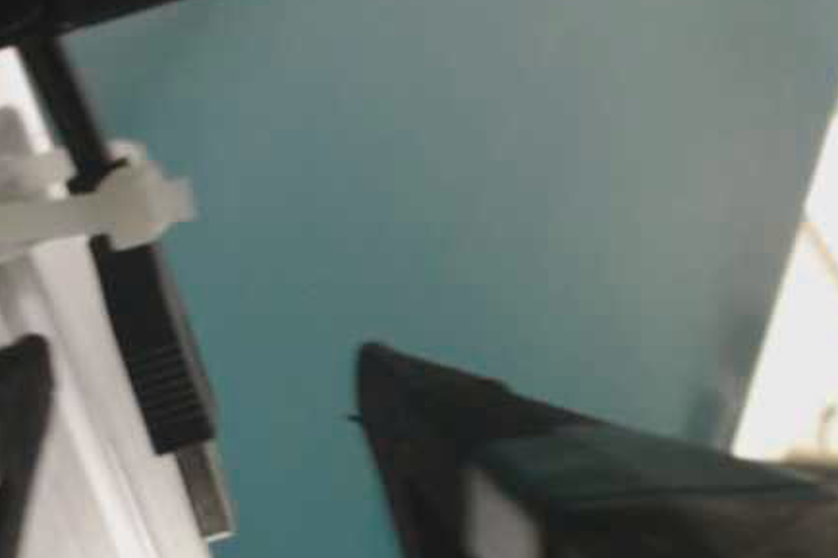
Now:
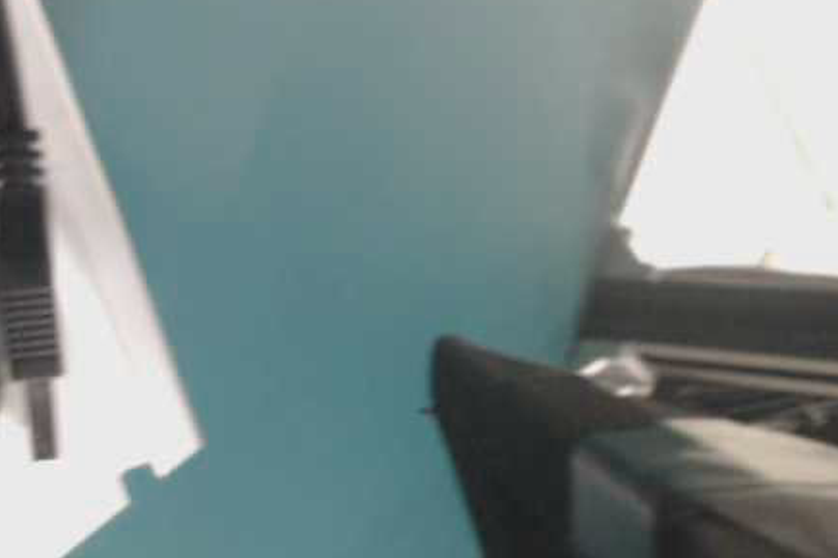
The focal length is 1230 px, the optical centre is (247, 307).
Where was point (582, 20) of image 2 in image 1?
[671, 341]
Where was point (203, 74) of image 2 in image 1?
[312, 466]
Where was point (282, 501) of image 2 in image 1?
out of view
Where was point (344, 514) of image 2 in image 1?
out of view
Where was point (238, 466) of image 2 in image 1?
out of view
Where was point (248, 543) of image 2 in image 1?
out of view
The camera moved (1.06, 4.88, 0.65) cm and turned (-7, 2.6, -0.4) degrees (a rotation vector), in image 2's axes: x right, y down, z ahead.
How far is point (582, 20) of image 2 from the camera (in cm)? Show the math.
In image 1: (671, 341)
Lens distortion: small
Without the rotation = (671, 341) rotated by (7, -2.6, 0.4) degrees = (611, 194)
Disparity in y = 194 − 20 = 174 px
Pixels from centre = 194 − 307 = -113 px
Depth = (focal length × move down − pixels from centre × move ahead) ÷ disparity = (1230 × 4.88 − (-113) × 0.65) ÷ 174 = (6002.4 − (-73.45)) ÷ 174 = 6075.85 ÷ 174 = 34.9 cm
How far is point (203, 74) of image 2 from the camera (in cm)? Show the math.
In image 1: (312, 466)
Lens distortion: small
Without the rotation = (312, 466) rotated by (7, -2.6, 0.4) degrees = (255, 315)
Disparity in y = 315 − 74 = 241 px
Pixels from centre = 315 − 307 = 8 px
Depth = (focal length × move down − pixels from centre × move ahead) ÷ disparity = (1230 × 4.88 − 8 × 0.65) ÷ 241 = (6002.4 − 5.2) ÷ 241 = 5997.2 ÷ 241 = 24.9 cm
